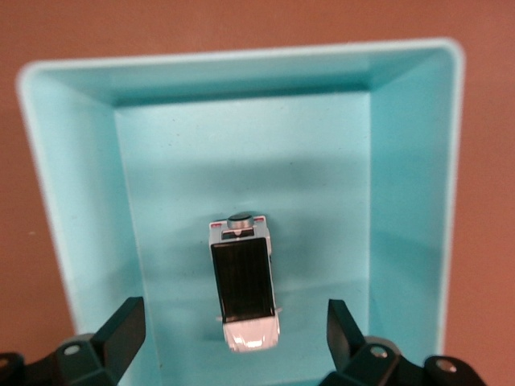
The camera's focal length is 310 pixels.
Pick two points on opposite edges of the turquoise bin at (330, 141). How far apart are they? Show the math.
Real span ≈ 24.1 cm
Edge pixels: (52, 230), (453, 207)
Span in the image = √((453 - 52)² + (230 - 207)²) = 402 px
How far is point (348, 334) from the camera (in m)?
0.117
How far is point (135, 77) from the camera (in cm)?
18.9
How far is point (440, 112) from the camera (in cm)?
19.0
